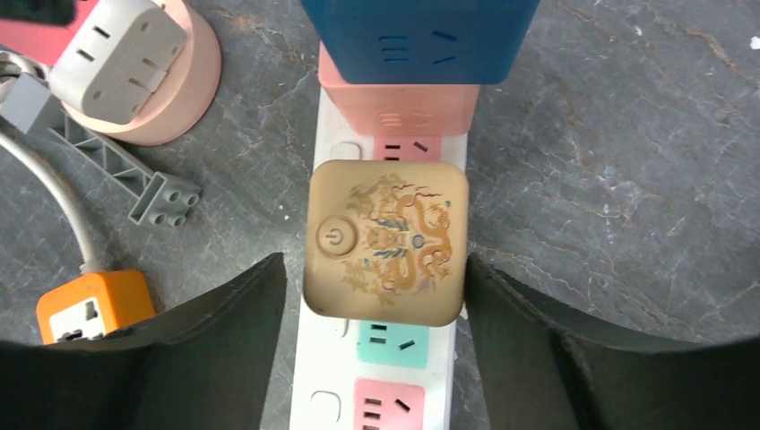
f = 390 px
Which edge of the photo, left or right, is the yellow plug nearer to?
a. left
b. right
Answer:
a.
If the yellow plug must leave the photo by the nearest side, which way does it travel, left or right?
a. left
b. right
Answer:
a.
